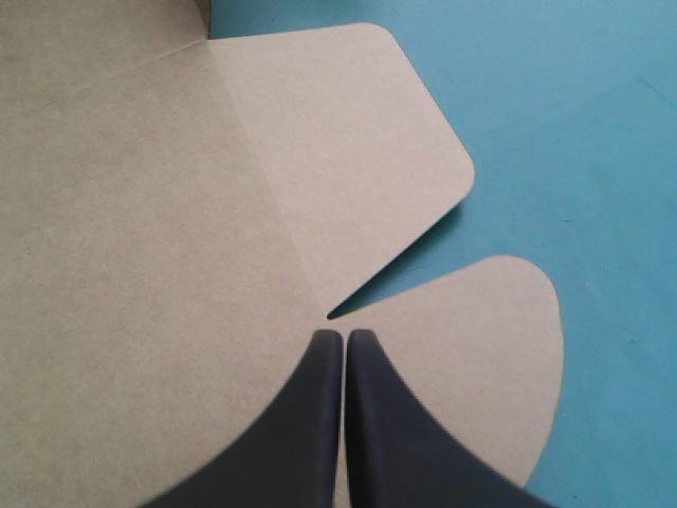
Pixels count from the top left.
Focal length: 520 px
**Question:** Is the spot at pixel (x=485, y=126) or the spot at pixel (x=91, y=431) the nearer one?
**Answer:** The spot at pixel (x=91, y=431)

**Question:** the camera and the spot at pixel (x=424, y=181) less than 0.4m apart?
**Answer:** Yes

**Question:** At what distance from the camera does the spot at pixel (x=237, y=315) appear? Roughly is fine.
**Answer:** About 0.23m

